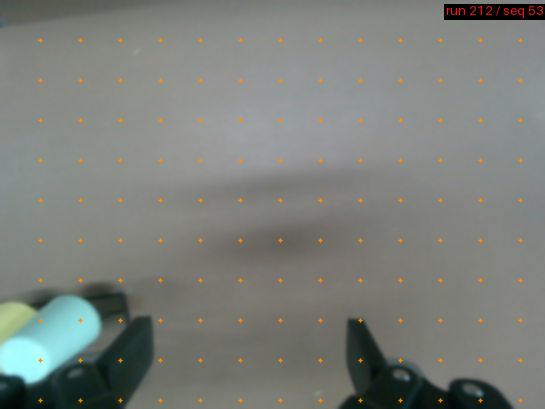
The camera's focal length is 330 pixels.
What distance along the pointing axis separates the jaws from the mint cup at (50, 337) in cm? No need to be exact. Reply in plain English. About 20cm along the axis.
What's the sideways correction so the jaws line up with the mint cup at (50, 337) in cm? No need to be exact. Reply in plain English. Probably 24cm to the left.
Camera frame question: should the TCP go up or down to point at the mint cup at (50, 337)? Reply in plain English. Shift down.
